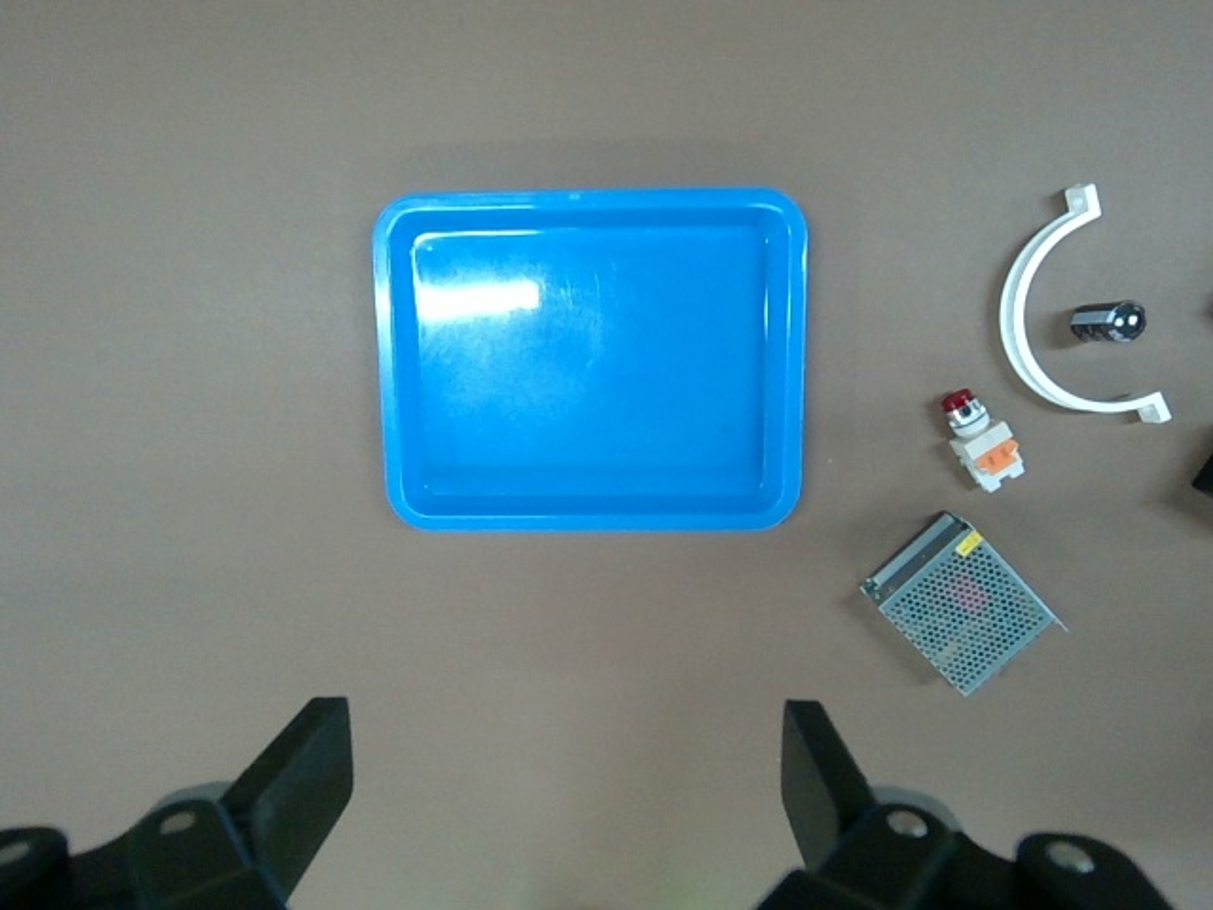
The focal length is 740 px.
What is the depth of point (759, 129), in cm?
57.2
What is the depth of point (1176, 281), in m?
0.583
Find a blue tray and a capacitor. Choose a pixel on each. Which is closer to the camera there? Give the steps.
Blue tray: at (592, 351), depth ~ 60.2 cm
Capacitor: at (1119, 321), depth ~ 53.8 cm
Compare the depths: 53.8 < 60.2
Closer: capacitor
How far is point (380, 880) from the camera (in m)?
0.685
